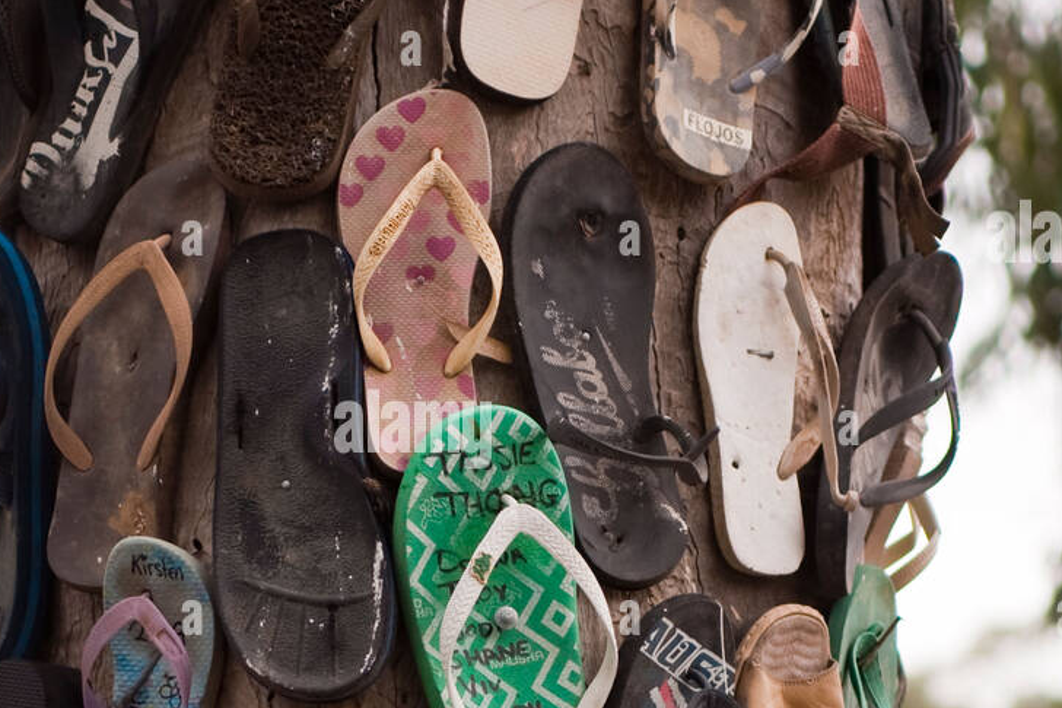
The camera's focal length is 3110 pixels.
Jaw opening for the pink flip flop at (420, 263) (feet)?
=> 0.3
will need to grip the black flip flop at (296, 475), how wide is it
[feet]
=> 0.3
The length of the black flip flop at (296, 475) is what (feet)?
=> 0.9
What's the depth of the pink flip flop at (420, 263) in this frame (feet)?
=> 6.0
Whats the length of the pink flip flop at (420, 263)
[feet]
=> 0.7
